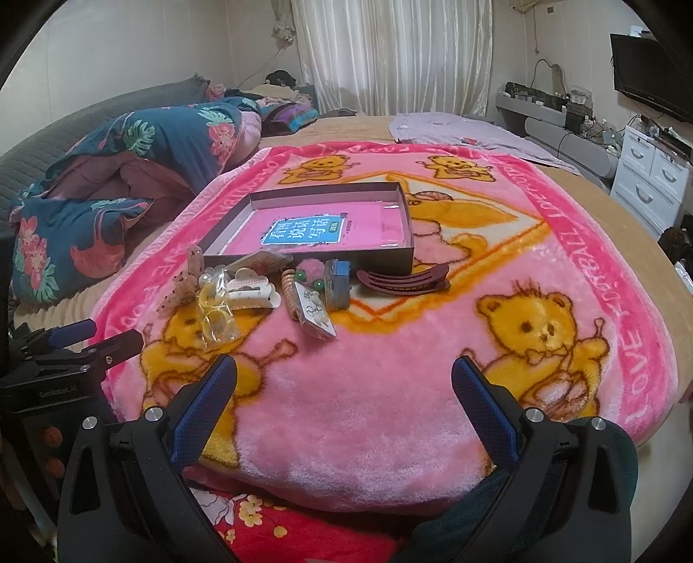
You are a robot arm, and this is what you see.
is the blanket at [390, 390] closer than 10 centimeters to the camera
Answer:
No
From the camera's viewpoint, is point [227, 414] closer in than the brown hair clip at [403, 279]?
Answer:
Yes
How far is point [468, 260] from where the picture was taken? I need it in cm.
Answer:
33.2 centimeters
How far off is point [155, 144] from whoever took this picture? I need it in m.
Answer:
0.454 meters
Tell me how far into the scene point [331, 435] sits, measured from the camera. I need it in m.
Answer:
0.191 meters
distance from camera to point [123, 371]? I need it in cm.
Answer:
24.2 centimeters
